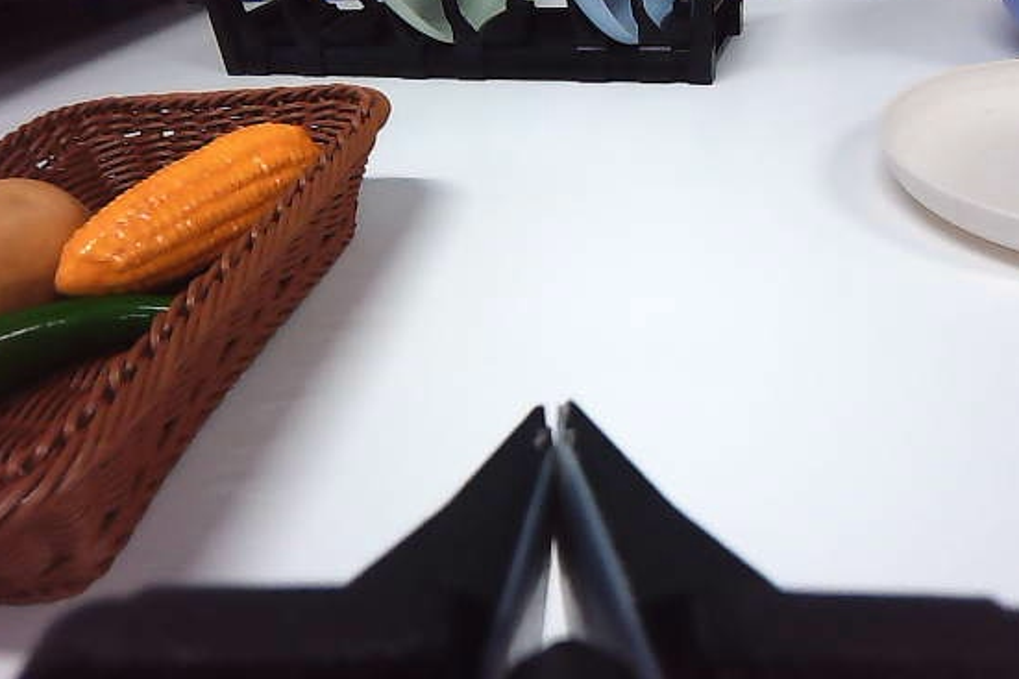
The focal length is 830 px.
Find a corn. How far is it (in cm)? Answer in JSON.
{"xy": [193, 204], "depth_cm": 33.9}
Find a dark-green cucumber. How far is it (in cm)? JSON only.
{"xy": [43, 341], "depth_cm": 30.2}
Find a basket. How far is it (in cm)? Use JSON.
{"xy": [230, 289], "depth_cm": 27.1}
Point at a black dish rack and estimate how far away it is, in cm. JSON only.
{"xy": [489, 19], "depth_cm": 64.5}
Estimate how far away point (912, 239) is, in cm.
35.8
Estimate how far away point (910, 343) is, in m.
0.300
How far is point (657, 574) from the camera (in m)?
0.081
